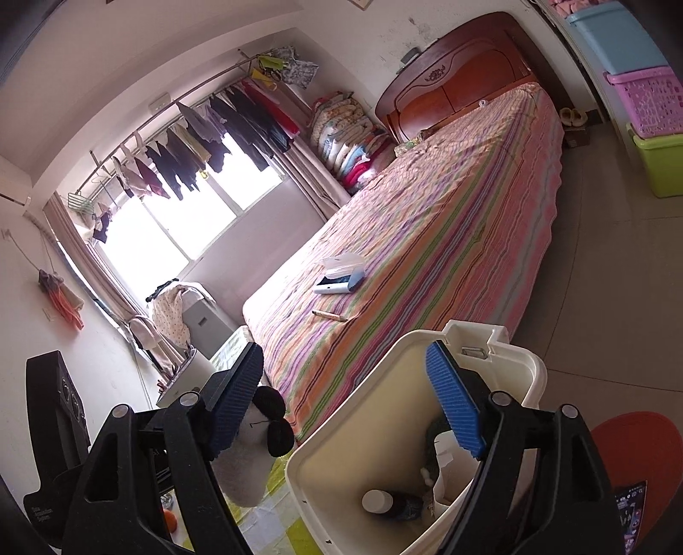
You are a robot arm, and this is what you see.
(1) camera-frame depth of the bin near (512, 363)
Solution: I'd estimate 0.168 metres.
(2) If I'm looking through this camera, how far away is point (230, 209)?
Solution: It's 2.690 metres away.
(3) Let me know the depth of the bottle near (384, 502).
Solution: Roughly 0.209 metres.
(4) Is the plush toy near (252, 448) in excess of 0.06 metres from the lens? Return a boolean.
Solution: True
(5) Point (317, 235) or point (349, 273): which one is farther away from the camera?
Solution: Point (317, 235), I'd say.
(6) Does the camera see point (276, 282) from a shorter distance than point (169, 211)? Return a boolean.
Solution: True
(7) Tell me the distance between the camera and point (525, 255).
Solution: 0.574 metres from the camera.
